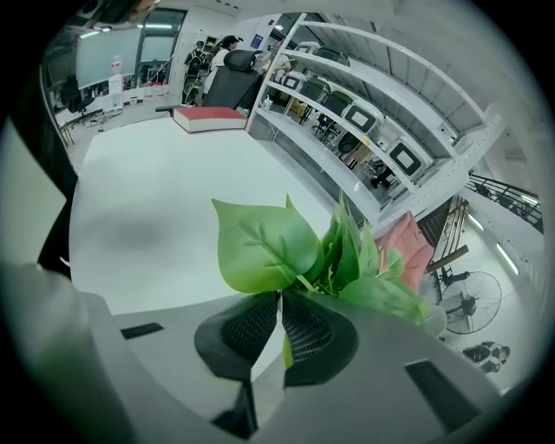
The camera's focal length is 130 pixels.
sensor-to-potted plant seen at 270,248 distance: 9.8 cm.
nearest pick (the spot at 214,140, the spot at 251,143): The spot at 214,140.
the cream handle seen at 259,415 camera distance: Not in the image.
